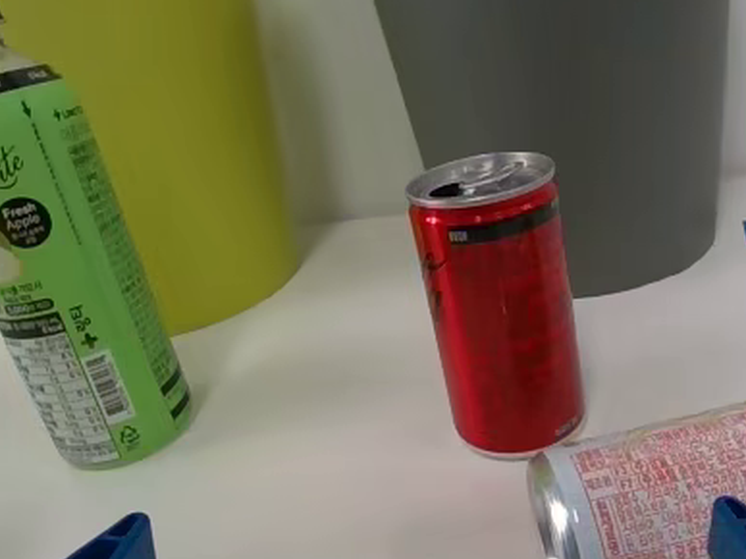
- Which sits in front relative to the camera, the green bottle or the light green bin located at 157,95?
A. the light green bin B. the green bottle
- B
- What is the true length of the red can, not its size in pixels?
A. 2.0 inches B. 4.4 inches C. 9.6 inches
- B
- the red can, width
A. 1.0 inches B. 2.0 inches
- B
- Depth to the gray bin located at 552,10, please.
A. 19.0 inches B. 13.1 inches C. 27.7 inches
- B
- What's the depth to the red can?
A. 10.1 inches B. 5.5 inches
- A
